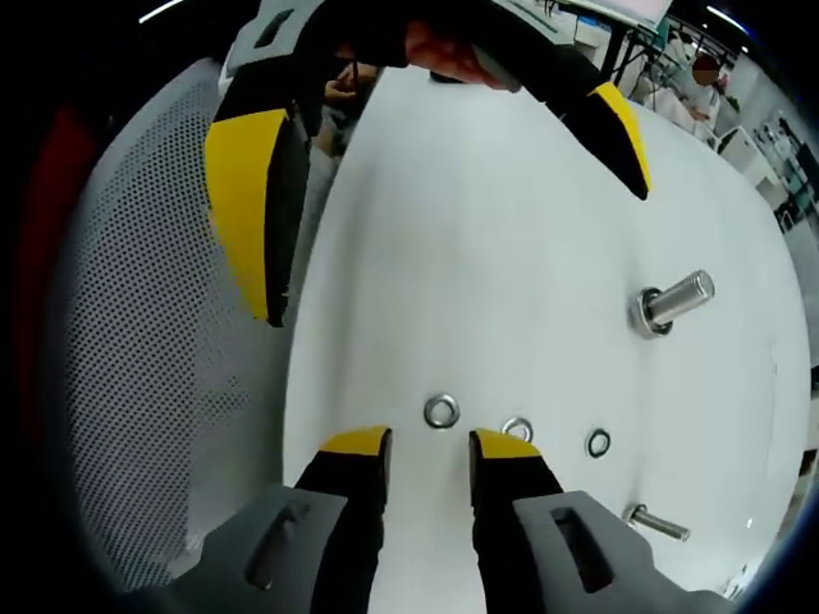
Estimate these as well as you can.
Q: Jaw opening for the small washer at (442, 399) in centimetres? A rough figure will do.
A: 2
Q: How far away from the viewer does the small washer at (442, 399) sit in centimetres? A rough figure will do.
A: 14
